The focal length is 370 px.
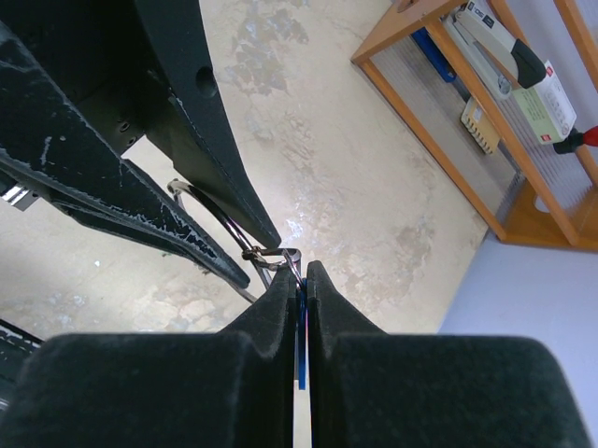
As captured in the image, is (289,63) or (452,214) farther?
(452,214)

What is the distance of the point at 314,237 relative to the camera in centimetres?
55.7

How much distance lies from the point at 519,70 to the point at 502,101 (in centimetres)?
5.8

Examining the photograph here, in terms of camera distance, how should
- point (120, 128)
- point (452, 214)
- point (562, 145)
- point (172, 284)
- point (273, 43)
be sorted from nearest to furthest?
point (120, 128)
point (172, 284)
point (273, 43)
point (562, 145)
point (452, 214)

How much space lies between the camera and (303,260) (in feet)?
1.803

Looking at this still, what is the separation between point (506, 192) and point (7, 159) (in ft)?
2.797

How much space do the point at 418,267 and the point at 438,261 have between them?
2.06 inches

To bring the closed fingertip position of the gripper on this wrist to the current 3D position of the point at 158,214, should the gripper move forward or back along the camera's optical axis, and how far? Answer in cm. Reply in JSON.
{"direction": "back", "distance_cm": 3.0}

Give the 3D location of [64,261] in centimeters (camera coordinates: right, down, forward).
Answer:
(-27.0, 3.7, 40.8)

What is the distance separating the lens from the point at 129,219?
11.4 centimetres

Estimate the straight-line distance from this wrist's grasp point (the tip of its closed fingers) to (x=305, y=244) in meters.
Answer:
0.400

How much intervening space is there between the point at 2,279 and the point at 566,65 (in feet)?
2.726

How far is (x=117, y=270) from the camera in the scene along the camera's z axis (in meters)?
0.433

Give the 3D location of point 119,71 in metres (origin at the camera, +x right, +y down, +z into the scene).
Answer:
(-0.061, -0.052, 0.120)

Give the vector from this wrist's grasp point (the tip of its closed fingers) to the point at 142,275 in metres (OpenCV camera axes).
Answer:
(-0.197, 0.041, 0.296)

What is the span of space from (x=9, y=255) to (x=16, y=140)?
1.300ft

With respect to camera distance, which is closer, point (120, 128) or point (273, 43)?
point (120, 128)

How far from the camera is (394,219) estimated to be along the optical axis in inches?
24.81

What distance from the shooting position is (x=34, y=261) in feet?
1.296

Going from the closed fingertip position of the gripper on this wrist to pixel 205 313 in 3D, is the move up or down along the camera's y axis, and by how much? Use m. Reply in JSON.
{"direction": "down", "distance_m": 0.095}

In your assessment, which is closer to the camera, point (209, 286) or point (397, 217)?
point (209, 286)

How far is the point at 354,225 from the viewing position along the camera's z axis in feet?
1.939

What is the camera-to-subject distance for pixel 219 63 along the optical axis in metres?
0.486

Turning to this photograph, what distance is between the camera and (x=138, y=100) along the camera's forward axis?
13.3 cm

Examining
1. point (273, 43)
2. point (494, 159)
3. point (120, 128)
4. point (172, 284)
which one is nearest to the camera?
point (120, 128)

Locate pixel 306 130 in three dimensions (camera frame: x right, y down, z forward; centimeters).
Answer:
(0.1, -14.7, 54.8)

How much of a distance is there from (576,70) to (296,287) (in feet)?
2.290
